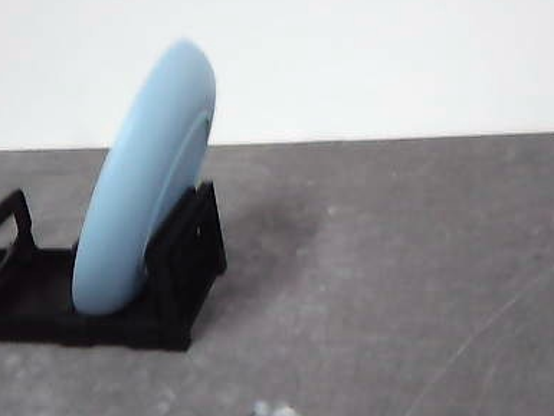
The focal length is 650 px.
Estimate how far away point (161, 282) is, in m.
0.421
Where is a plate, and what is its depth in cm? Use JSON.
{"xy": [154, 159], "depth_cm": 36.5}
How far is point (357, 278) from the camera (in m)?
0.506
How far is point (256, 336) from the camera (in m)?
0.454
